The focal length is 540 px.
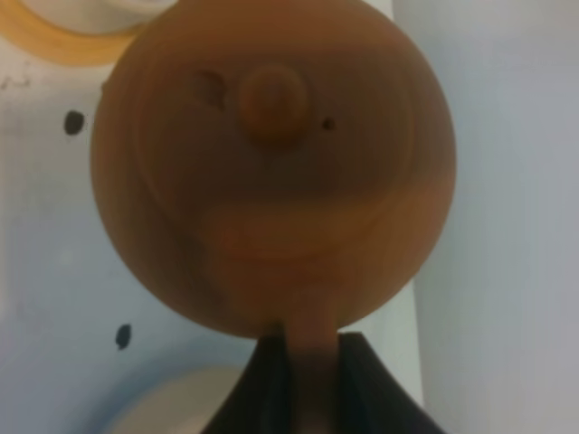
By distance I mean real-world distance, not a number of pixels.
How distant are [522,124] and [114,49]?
232 millimetres

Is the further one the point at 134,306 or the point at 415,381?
the point at 415,381

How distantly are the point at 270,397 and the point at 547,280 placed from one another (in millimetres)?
279

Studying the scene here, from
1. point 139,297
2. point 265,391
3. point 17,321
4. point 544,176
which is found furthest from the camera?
point 544,176

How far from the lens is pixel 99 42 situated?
18.6 centimetres

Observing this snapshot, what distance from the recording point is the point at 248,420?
8.3 centimetres

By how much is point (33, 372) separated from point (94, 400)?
0.026 meters

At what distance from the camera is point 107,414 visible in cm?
19.9

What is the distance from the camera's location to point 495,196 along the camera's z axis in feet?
1.093

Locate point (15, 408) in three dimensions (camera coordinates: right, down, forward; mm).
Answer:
(-86, 60, 175)

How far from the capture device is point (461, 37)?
1.081 feet

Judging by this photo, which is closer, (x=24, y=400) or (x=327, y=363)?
(x=327, y=363)

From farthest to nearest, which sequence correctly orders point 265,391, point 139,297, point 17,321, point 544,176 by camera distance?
1. point 544,176
2. point 139,297
3. point 17,321
4. point 265,391

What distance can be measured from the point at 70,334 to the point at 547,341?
0.892ft

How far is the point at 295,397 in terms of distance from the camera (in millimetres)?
100

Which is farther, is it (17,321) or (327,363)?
(17,321)

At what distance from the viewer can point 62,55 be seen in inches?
7.01

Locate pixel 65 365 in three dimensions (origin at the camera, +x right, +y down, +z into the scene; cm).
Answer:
(-7.5, 5.0, 18.6)

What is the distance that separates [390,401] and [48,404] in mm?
139

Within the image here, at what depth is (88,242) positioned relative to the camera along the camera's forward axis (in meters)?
0.190

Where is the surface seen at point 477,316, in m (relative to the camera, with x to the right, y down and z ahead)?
(0.121, 0.062, 0.352)

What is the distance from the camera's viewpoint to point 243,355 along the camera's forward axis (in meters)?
0.249

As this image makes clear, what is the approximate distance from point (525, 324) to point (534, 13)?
0.180 metres
